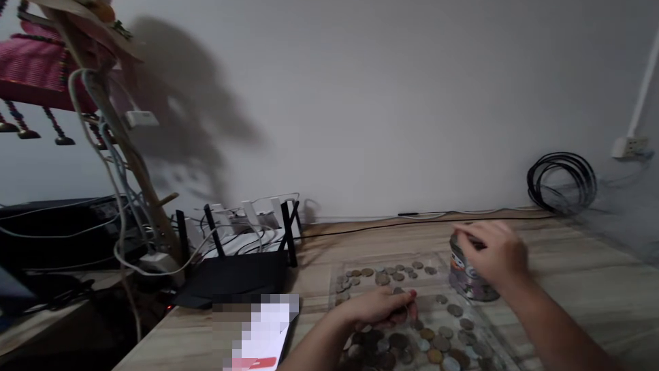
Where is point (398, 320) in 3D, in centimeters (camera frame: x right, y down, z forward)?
(10.7, 27.2, 33.6)

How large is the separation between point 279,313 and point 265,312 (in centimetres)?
2.8

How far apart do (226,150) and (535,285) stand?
31.91 inches

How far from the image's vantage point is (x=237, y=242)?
2.220 ft

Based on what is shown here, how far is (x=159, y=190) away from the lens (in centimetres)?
85.1

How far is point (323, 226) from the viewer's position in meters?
0.775

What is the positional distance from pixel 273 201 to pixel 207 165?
27.9 centimetres

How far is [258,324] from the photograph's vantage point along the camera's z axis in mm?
470

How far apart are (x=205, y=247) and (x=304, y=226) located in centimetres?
28.3

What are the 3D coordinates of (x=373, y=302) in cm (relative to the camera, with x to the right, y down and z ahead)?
(6.4, 21.6, 31.1)

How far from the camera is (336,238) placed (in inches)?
27.20

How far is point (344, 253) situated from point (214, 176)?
52.4cm

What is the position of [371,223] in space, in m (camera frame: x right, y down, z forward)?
(0.149, 0.173, 0.750)

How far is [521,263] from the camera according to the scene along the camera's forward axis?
0.249 metres

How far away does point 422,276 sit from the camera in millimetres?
473

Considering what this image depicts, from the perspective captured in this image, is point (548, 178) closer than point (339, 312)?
No

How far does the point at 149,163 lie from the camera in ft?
2.594

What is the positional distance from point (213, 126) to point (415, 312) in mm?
763

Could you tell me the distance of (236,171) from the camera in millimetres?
763
